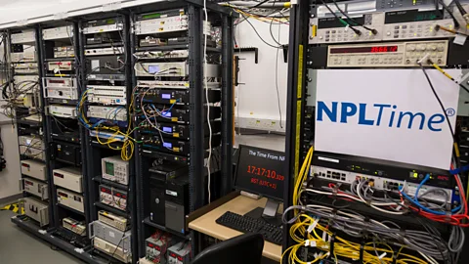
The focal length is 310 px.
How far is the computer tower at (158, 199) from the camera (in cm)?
232.4
